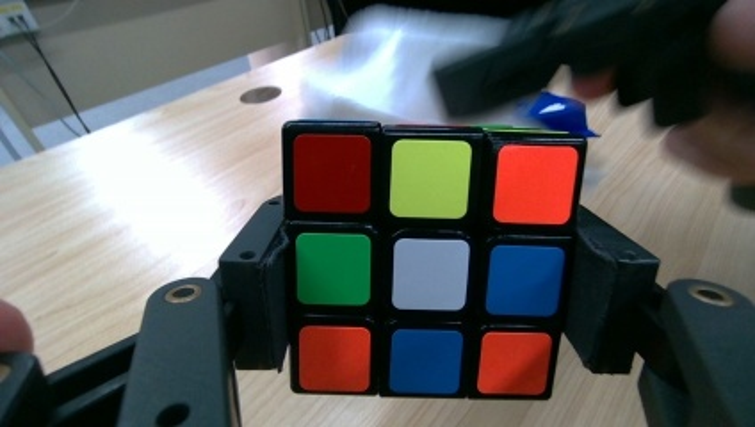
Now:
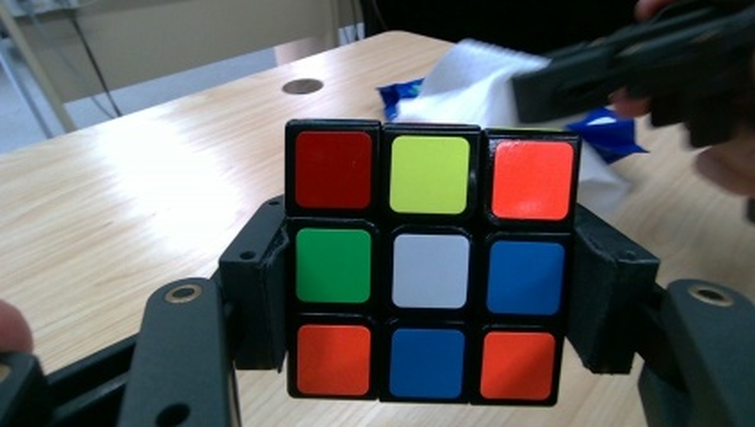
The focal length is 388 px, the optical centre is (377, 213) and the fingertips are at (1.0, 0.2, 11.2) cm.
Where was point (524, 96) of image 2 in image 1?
[447, 92]
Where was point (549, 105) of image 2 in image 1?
[480, 96]
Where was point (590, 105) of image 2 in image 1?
[525, 93]
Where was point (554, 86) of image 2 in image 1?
[483, 76]
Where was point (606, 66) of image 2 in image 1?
[538, 49]
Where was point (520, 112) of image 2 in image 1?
[449, 107]
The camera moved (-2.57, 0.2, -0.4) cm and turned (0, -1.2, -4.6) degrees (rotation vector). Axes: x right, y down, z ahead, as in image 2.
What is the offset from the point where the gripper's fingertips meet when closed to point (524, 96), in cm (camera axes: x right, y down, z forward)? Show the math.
In image 1: (447, 92)
Lens distortion: small
With the camera's turn undone = (447, 92) rotated by (0, 1.2, 4.6) degrees = (465, 98)
Shift in x = 465 - 524 = -59 px
Pixels from centre = 465 - 377 = 88 px
Depth = (focal length * move right - pixels from centre * move ahead) / shift = (388 * (-2.57) - 88 * (-0.4)) / (-59) = (-997.16 - (-35.2)) / (-59) = -961.96 / (-59) = 16.3 cm
Right of the camera = (x - centre x) * depth / focal length = (524 - 377) * 16.3 / 388 = 6.2 cm
Down from the camera = (y - centre y) * depth / focal length = (96 - 213) * 16.3 / 388 = -4.9 cm
Offset = (right, down, depth) - fingertips = (6.2, -4.9, 16.3) - (1.0, 0.2, 11.2) = (5.2, -5.1, 5.1) cm
Is that point where the fingertips would close? no
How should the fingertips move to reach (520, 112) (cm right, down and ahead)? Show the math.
In image 1: (449, 107)
Lens distortion: small
With the camera's turn undone = (449, 107) rotated by (0, 1.2, 4.6) degrees = (466, 113)
Shift in x = 466 - 520 = -54 px
Pixels from centre = 466 - 377 = 89 px
Depth = (focal length * move right - pixels from centre * move ahead) / shift = (388 * (-2.57) - 89 * (-0.4)) / (-54) = (-997.16 - (-35.6)) / (-54) = -961.56 / (-54) = 17.8 cm
Right of the camera = (x - centre x) * depth / focal length = (520 - 377) * 17.8 / 388 = 6.6 cm
Down from the camera = (y - centre y) * depth / focal length = (112 - 213) * 17.8 / 388 = -4.6 cm
Offset = (right, down, depth) - fingertips = (6.6, -4.6, 17.8) - (1.0, 0.2, 11.2) = (5.6, -4.8, 6.6) cm
Is that point where the fingertips would close? no
